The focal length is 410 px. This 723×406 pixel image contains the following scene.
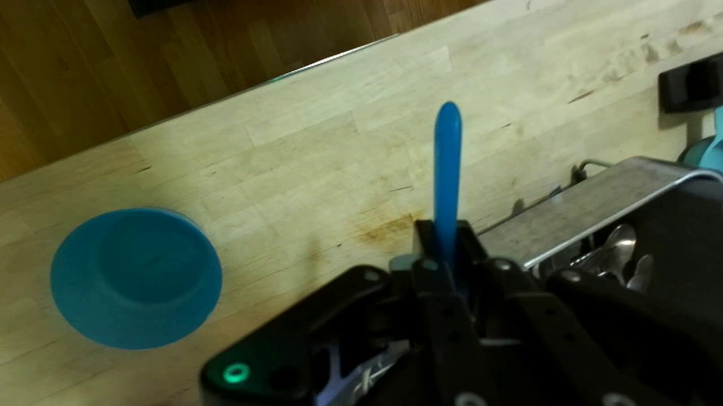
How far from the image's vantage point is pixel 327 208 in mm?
392

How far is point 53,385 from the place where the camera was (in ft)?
1.219

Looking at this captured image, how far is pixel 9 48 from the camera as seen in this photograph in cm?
102.9

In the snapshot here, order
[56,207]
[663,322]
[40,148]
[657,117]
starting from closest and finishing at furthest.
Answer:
[663,322] < [56,207] < [657,117] < [40,148]

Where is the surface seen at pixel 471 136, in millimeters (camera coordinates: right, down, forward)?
(106, -68, 410)

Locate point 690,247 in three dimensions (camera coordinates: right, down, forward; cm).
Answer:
(28.2, 3.7, 35.8)

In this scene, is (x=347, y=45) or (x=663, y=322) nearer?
(x=663, y=322)

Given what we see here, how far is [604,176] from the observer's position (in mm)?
390

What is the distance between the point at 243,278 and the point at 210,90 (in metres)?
0.931

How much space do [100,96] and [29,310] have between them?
3.106 feet

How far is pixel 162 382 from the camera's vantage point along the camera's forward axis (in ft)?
1.303

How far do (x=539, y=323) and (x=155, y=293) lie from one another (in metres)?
0.361

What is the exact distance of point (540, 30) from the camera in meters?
0.398

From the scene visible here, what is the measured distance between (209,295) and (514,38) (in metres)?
0.365

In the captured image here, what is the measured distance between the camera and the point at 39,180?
0.323 metres

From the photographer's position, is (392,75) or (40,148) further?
(40,148)

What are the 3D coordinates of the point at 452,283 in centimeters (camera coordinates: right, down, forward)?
(2.5, 2.3, 11.8)

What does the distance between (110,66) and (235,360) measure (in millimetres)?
1255

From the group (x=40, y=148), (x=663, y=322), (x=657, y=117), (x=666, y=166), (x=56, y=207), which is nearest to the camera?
(x=663, y=322)

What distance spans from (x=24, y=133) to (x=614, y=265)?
4.442 ft

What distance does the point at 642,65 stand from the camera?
43.9cm

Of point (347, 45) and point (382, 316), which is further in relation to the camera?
point (347, 45)

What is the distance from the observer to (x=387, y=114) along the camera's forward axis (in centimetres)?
38.2
